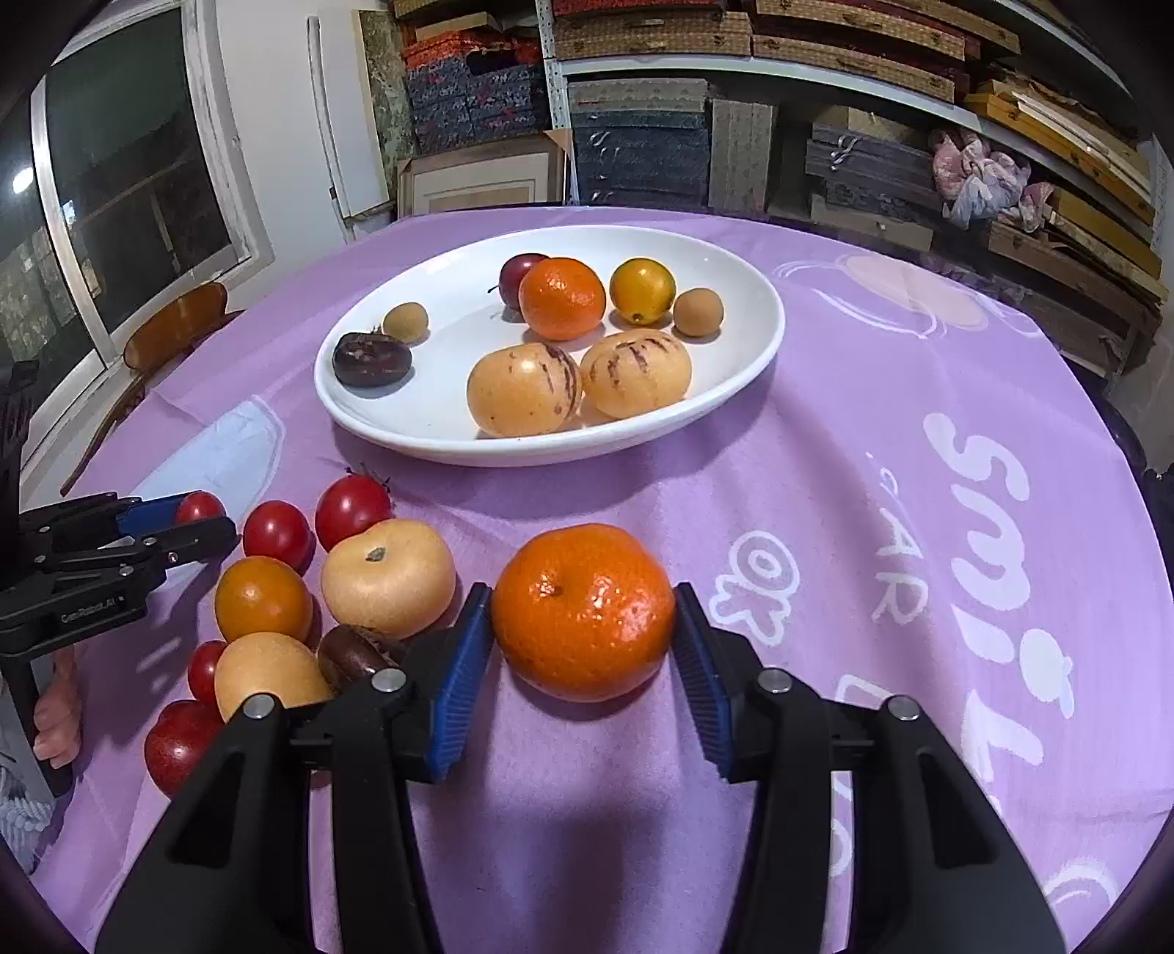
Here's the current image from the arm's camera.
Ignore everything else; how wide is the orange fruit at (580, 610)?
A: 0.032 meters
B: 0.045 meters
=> B
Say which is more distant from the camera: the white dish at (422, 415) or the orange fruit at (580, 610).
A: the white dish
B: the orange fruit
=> A
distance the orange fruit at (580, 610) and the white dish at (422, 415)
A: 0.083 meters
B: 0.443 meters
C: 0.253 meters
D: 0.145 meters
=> D
